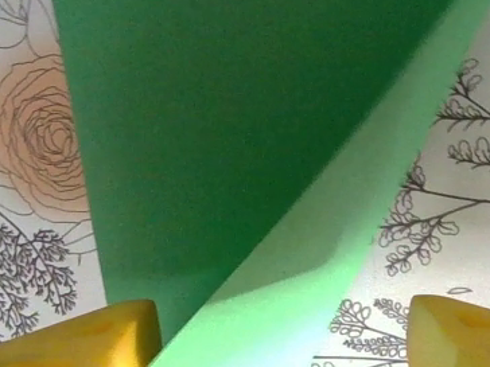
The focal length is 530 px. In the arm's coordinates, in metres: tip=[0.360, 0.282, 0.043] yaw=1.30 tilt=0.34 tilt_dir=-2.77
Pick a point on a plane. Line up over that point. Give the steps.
Plane: at (234, 98)
Spot straight below the gripper: (296, 293)
Error right in the image ≈ -0.012 m
Error up in the image ≈ 0.038 m
Image right, in the arm's axes = (cos(yaw), sin(yaw)) = (cos(1.30), sin(1.30)) = (0.267, 0.964)
Image up, in the arm's axes = (-sin(yaw), cos(yaw)) = (-0.964, 0.267)
Move = error right * image right + error up * image up = -0.012 * (0.267, 0.964) + 0.038 * (-0.964, 0.267) = (-0.040, -0.001) m
Target = tip + move = (0.360, 0.282) + (-0.040, -0.001) = (0.320, 0.281) m
Distance to move = sqrt((-0.040)^2 + (-0.001)^2) = 0.040 m
Lined up already (within 0.02 m)? 0.040 >= 0.02, so no
